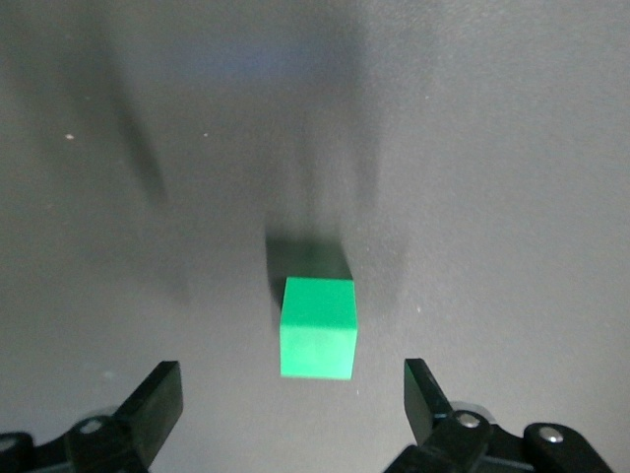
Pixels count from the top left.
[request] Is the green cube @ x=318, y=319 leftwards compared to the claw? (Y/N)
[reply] N
